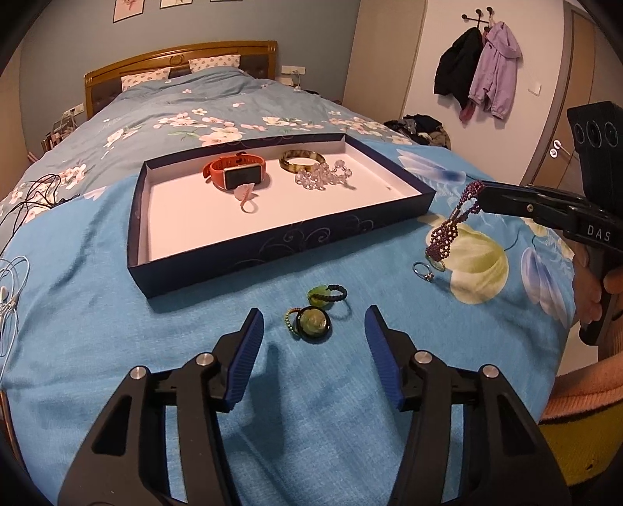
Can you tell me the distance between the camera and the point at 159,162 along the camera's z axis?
9.15 inches

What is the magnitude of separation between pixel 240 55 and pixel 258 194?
208.7 cm

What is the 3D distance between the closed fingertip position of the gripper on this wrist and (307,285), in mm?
39

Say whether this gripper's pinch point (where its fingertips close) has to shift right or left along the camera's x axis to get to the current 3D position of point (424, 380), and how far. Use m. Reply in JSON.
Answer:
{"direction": "right", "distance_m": 0.036}

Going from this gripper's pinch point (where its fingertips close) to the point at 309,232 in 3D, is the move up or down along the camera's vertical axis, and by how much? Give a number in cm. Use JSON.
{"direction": "up", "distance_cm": 4.8}

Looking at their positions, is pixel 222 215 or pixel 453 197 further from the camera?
pixel 453 197

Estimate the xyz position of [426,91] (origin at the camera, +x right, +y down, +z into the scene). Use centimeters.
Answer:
(89.5, -127.3, 144.7)

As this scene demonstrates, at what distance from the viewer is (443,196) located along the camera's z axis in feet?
1.012

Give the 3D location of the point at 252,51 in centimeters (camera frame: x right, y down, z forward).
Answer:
(-54.2, -175.0, 150.5)

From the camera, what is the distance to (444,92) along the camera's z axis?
124.3 centimetres

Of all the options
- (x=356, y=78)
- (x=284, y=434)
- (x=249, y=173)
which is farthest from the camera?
(x=356, y=78)

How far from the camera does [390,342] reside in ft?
0.277

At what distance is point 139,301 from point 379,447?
0.579 ft

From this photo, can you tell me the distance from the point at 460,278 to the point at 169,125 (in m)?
0.705

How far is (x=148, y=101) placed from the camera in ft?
2.991

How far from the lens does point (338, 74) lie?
6.918 ft

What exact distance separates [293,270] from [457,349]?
5.38 inches

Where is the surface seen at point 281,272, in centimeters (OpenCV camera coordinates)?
(-2.4, 1.5, 17.3)

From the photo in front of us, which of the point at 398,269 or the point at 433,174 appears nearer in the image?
the point at 398,269

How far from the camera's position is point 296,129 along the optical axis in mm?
685

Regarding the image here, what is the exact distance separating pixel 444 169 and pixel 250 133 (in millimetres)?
467

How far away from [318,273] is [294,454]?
0.124m

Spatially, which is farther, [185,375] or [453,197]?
[453,197]

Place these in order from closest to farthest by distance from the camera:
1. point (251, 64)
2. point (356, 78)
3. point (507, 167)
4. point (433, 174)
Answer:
point (433, 174) → point (507, 167) → point (251, 64) → point (356, 78)

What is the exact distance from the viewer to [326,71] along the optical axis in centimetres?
202.2

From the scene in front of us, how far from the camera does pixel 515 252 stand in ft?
0.782

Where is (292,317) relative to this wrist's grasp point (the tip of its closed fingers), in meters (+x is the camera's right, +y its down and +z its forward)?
(-0.013, 0.006, 0.013)
